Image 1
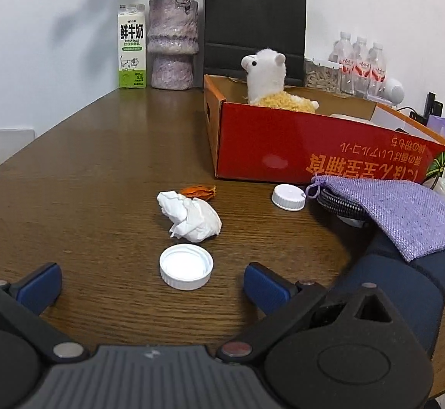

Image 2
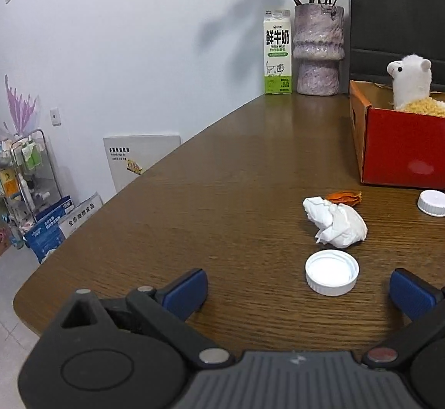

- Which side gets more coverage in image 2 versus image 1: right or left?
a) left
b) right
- a) left
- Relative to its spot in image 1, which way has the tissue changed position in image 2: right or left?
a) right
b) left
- a) right
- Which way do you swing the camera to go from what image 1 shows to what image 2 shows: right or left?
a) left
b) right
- a) left
